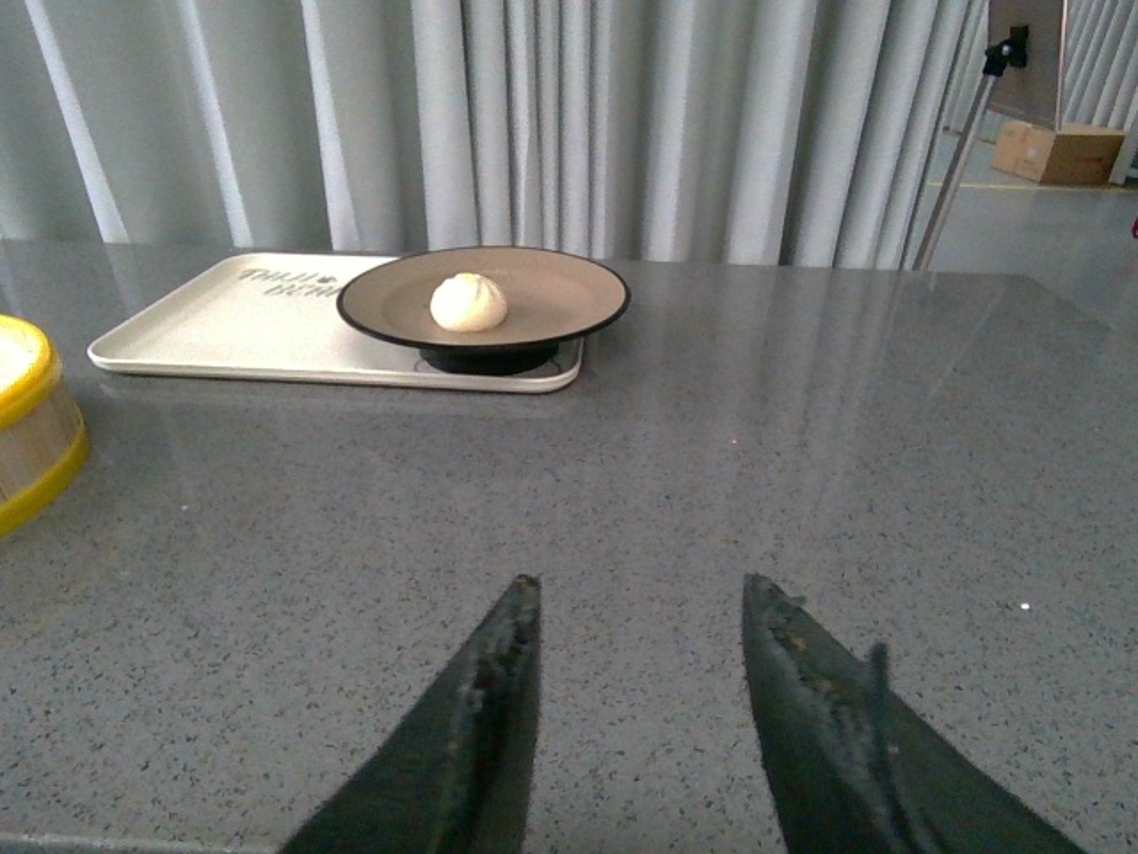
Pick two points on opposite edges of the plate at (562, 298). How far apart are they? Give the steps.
Actual span ≈ 21.9 cm
Edge pixels: (340, 311), (628, 290)
Apparent span = √((628 - 340)² + (311 - 290)²) = 289 px
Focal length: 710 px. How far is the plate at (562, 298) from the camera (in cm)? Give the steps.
Depth = focal length × actual span / apparent span = 710 × 21.9 / 289 = 53.8 cm
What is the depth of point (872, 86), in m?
0.712
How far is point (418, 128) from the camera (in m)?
0.763
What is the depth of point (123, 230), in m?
0.812
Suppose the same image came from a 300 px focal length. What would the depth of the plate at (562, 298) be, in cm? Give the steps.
Depth = focal length × actual span / apparent span = 300 × 21.9 / 289 = 22.7 cm
